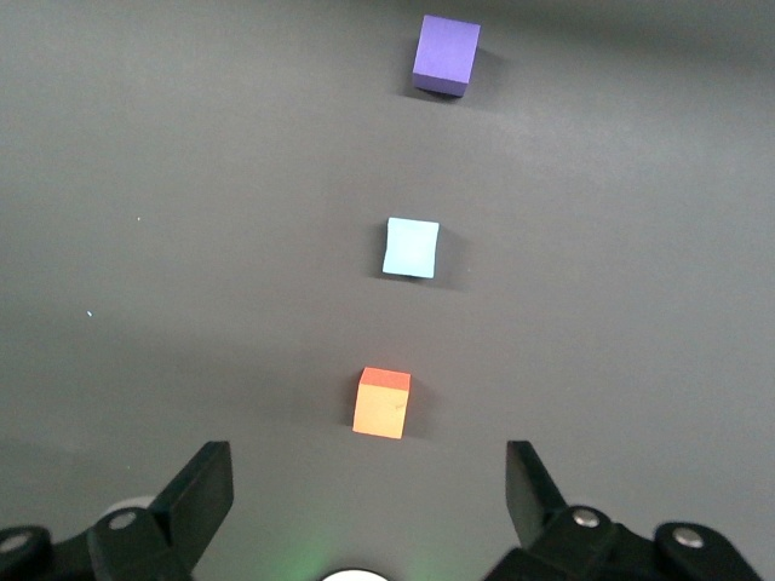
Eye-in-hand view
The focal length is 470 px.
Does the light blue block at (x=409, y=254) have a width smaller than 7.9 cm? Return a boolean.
True
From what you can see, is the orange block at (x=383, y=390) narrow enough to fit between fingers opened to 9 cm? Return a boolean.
True
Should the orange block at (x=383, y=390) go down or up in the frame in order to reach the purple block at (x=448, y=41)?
up
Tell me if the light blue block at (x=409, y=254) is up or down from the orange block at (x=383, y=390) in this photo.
up
